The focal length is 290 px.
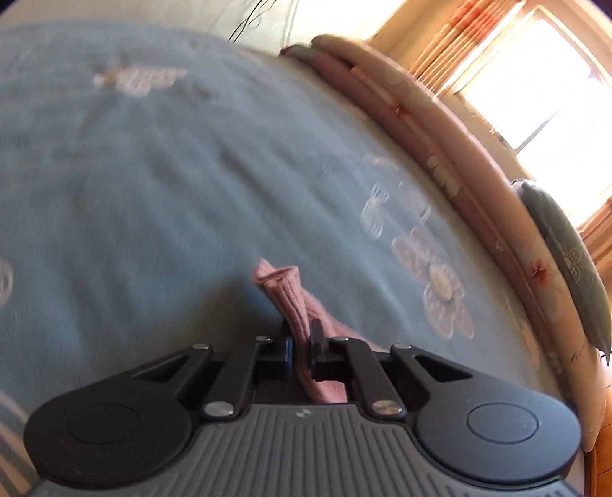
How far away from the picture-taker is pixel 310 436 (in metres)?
0.053

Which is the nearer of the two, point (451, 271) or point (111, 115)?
point (111, 115)

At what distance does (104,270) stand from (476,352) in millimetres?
391

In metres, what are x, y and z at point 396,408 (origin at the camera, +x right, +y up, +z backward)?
(0.023, -0.037, -0.060)

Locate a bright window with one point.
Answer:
[536,77]

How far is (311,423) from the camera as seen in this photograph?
5.7 cm

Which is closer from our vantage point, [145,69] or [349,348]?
[349,348]

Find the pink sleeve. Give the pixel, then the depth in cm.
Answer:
(294, 301), 13.1 cm

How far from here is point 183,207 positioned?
178 mm

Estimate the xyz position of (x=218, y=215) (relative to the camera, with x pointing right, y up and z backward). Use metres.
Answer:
(-0.059, 0.030, -0.193)

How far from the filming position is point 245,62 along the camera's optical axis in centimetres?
45.5

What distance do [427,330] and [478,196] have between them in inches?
23.10

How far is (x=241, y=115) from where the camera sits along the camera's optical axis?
0.301m

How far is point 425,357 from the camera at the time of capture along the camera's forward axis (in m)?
0.088

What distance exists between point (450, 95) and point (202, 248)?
243.4 centimetres

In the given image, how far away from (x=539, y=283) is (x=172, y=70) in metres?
0.926

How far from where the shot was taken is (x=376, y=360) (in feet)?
0.289

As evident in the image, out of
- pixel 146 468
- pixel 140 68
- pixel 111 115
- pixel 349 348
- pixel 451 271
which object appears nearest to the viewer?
pixel 146 468

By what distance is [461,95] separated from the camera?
180.0 centimetres
